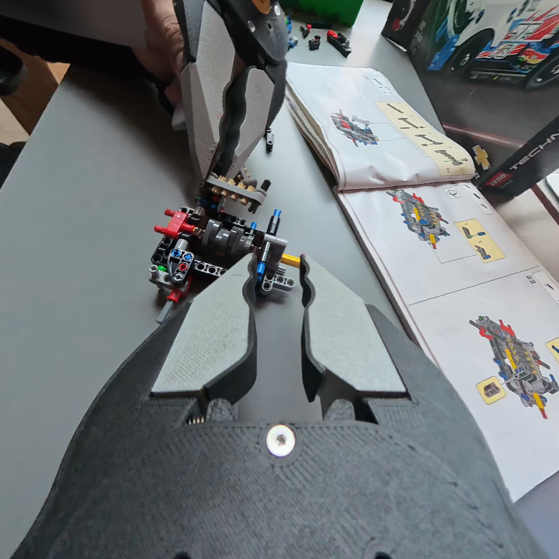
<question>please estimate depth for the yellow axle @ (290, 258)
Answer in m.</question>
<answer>It's about 0.171m away.</answer>
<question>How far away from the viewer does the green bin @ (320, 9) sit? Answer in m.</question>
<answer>About 0.447m.</answer>
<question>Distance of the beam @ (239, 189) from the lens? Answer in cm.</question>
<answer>Approximately 15.1cm.</answer>
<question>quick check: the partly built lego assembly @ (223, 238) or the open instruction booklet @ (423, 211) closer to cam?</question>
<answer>Closer: the partly built lego assembly</answer>
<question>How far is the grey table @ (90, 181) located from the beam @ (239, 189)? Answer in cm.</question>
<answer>I'd say 14.4cm.</answer>
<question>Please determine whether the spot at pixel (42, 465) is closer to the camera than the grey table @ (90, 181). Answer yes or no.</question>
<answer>Yes.</answer>
